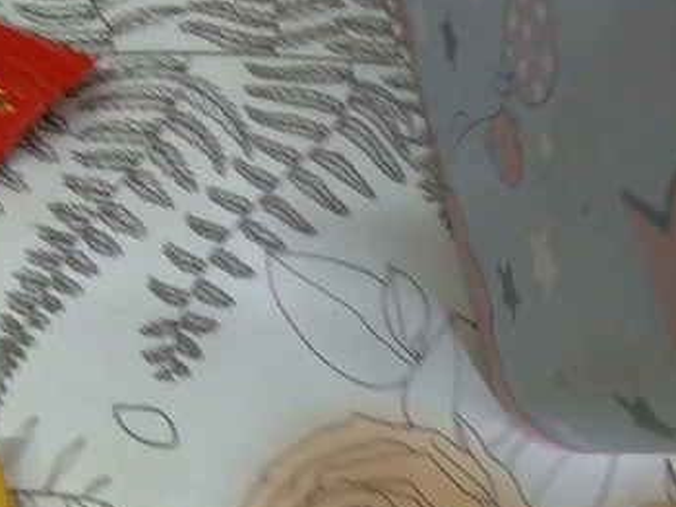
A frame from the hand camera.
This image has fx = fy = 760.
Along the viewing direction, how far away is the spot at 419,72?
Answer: 0.113 meters
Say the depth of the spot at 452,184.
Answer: 0.106 meters
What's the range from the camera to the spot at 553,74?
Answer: 0.066 meters
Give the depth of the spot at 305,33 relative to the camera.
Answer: 0.117 meters
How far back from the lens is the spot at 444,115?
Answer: 0.103 meters
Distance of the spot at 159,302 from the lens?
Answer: 0.106 meters
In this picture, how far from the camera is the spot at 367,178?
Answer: 0.111 meters
